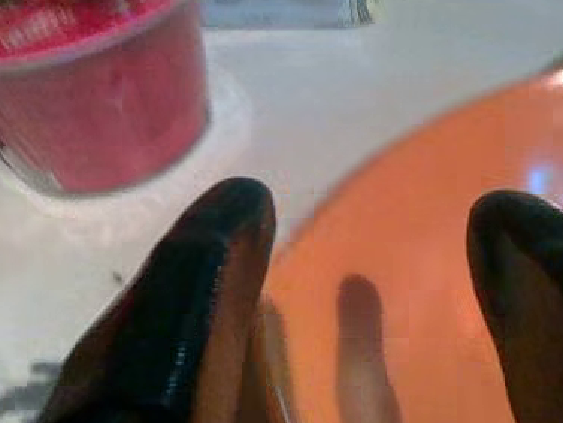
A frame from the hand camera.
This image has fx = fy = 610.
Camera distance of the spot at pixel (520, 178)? About 7.9 in.
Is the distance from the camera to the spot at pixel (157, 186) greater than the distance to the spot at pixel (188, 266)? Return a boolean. True
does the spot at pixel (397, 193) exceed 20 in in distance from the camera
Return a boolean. False
